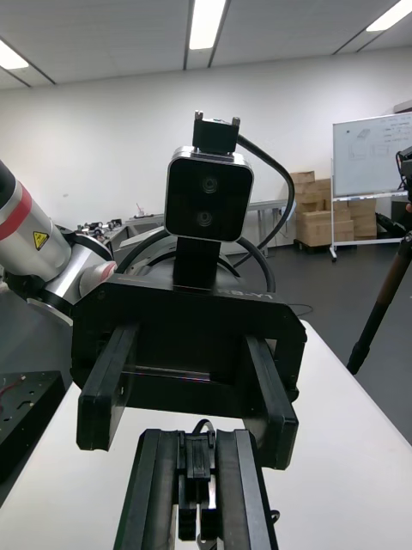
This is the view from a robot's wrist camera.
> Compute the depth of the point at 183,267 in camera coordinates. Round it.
Maybe 19 centimeters.
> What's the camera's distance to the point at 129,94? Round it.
440 centimeters or so.
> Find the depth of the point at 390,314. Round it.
The depth is 284 centimeters.
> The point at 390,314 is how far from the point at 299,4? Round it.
Roughly 300 centimeters in a straight line.
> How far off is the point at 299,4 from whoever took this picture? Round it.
Roughly 316 centimeters.
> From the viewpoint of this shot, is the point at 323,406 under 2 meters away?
yes
